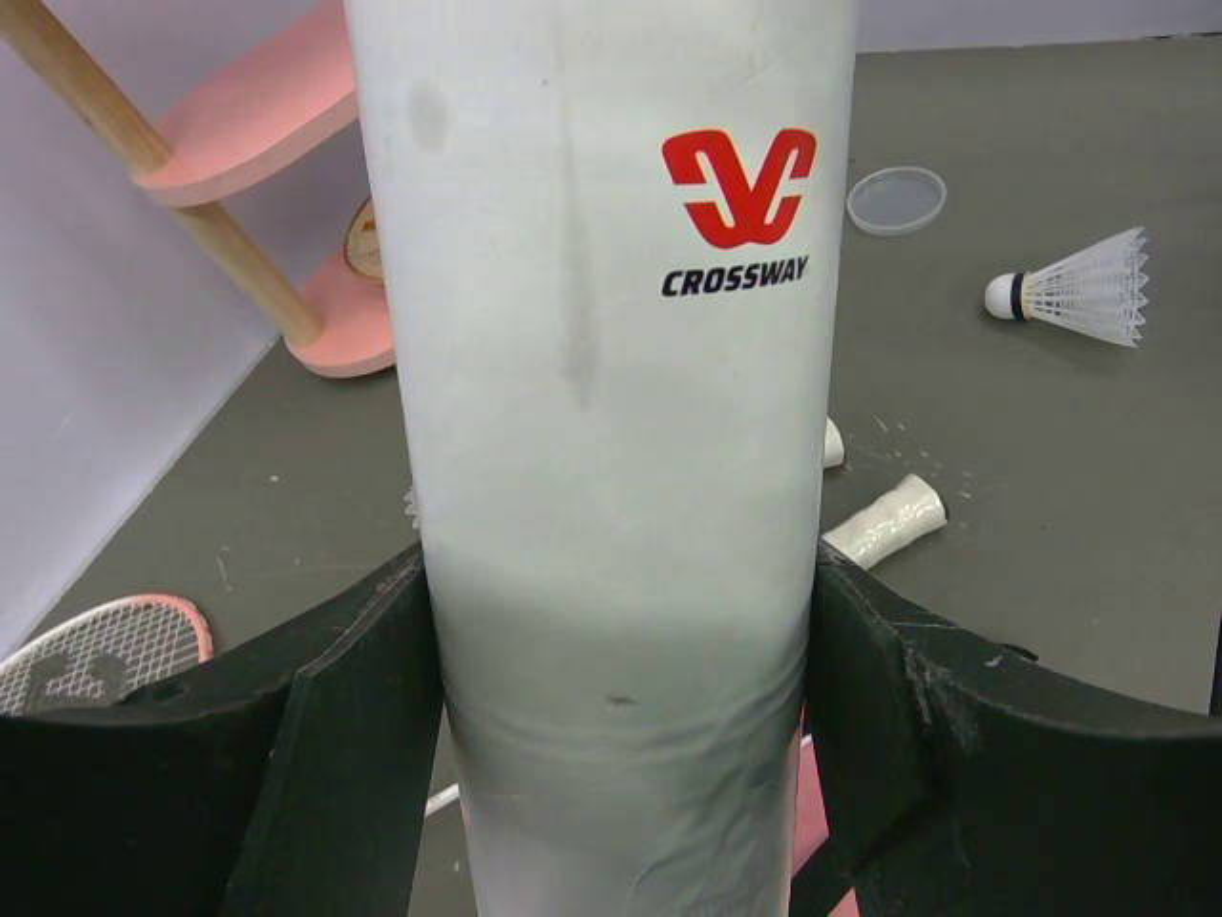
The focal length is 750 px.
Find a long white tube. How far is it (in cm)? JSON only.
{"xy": [608, 180], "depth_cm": 7.6}
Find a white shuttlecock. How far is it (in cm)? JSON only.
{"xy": [1089, 295], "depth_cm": 40.5}
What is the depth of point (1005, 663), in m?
0.09
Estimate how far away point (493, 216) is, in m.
0.08
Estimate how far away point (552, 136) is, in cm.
7.5
